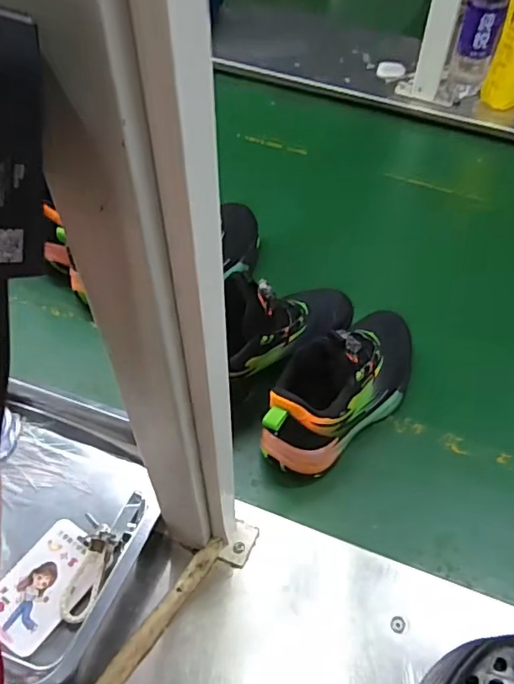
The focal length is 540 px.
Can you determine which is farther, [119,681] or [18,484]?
[18,484]

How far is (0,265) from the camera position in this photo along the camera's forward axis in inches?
7.14

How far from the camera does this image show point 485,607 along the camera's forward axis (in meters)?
0.44

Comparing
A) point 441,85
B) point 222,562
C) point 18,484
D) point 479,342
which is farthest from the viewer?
point 441,85

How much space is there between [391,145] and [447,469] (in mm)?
623

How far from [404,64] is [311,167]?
321 millimetres

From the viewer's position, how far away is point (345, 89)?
1.07 m

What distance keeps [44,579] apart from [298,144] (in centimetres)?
79.1

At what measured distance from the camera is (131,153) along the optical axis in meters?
0.20

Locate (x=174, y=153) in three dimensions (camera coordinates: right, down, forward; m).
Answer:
(-0.029, -0.063, 0.210)

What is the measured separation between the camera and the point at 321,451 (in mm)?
533

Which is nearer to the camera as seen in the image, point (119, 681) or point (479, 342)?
point (119, 681)

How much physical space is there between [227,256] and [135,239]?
21.08 inches

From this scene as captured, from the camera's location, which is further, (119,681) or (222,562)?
(222,562)

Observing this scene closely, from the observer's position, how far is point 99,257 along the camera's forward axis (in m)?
0.24

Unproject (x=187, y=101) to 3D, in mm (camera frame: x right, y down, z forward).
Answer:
(-22, -76, 200)

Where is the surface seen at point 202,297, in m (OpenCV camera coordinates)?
(-0.025, -0.017, 0.261)

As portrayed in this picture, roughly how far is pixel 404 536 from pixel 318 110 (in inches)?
30.56

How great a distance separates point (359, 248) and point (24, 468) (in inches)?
26.69

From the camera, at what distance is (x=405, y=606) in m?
0.45

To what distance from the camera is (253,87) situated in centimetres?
106.0

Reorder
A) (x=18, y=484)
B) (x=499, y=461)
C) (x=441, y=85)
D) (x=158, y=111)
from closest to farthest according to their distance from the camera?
1. (x=158, y=111)
2. (x=18, y=484)
3. (x=499, y=461)
4. (x=441, y=85)

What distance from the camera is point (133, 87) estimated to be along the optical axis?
19.5 cm
